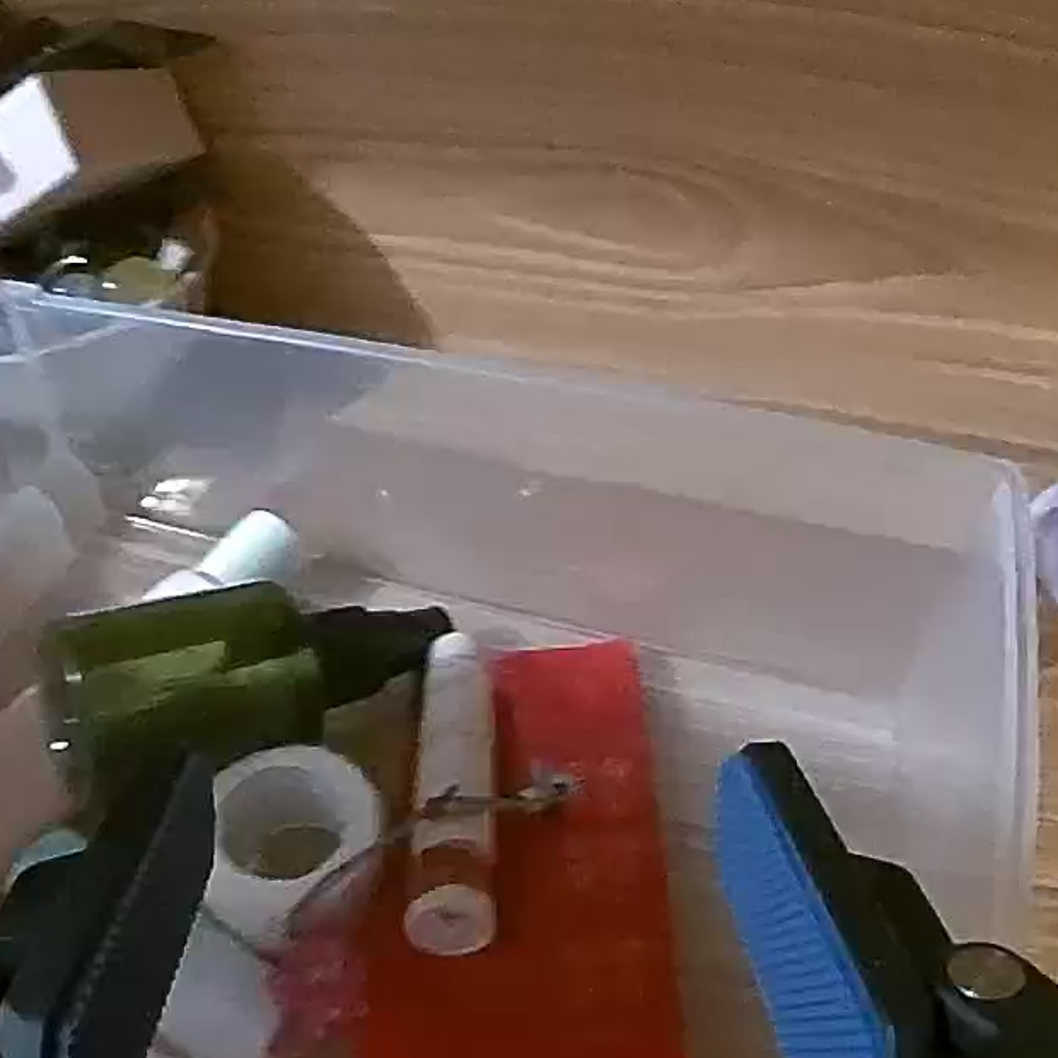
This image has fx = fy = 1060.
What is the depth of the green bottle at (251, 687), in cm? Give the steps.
Real size: about 3.4 cm
Edge pixels: (227, 588), (267, 747)
Size in the image = sqrt((267 - 227)^2 + (747 - 588)^2) = 164 px
Distance = focal length * real size / size in the image = 1060 * 3.4 / 164 = 22.0 cm
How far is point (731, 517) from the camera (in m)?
0.225
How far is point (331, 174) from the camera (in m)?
0.333
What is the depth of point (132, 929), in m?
0.082
